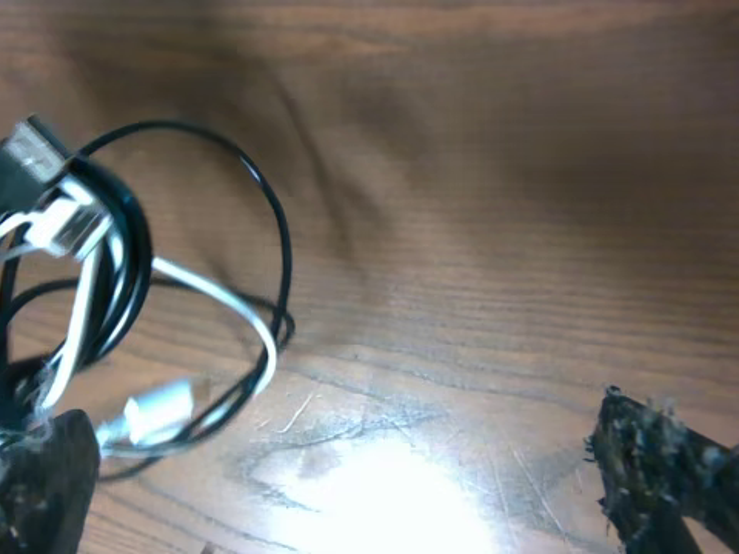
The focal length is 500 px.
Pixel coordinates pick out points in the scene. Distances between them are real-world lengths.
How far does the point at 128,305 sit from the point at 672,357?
0.700 feet

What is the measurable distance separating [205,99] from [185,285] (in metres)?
0.108

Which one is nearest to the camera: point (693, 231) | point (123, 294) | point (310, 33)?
point (123, 294)

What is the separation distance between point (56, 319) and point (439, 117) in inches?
10.14

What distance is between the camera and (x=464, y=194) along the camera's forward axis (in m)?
0.241

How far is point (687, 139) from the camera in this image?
8.68 inches

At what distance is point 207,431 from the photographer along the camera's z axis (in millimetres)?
267

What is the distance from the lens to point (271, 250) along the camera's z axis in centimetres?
26.4

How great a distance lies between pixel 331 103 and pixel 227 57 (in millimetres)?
73

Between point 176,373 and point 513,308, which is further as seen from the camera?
point 176,373

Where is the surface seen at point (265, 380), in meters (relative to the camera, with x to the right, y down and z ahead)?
(-0.055, 0.055, 0.260)

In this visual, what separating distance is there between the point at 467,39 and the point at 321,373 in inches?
7.09

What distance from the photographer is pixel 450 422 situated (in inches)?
9.31

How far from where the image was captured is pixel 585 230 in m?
0.227

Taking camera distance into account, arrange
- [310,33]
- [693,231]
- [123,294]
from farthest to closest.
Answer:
[310,33]
[693,231]
[123,294]

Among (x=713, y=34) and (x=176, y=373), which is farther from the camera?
(x=176, y=373)

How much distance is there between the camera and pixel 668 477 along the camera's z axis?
0.078 metres

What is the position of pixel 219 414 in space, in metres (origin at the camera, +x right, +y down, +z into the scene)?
(-0.082, 0.075, 0.266)

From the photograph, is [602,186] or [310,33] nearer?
[602,186]

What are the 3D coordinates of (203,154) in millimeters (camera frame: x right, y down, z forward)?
(-95, -70, 278)

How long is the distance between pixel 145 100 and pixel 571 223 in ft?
0.813

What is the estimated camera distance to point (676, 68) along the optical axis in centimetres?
22.3

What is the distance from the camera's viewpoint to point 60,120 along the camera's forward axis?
30.7cm
